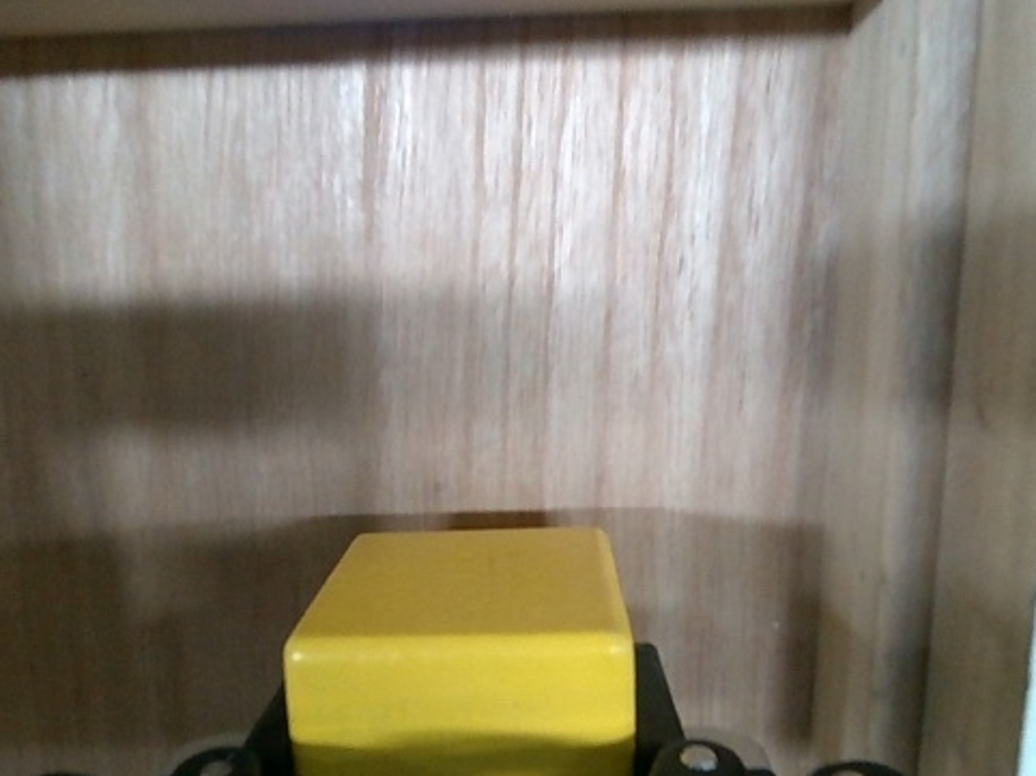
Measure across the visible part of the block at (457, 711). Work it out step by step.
Physical size ≈ 4.9 cm
Edge pixels: (286, 711), (637, 711)
Apparent size = 637 - 286 = 351 px
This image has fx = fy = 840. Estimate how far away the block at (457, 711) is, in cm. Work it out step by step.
Depth = focal length × physical size / apparent size = 840 × 4.9 / 351 = 11.7 cm
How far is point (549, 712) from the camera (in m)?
0.114
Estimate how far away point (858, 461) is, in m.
0.152
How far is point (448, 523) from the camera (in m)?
0.182
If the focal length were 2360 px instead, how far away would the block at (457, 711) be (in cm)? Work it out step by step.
Depth = focal length × physical size / apparent size = 2360 × 4.9 / 351 = 32.9 cm
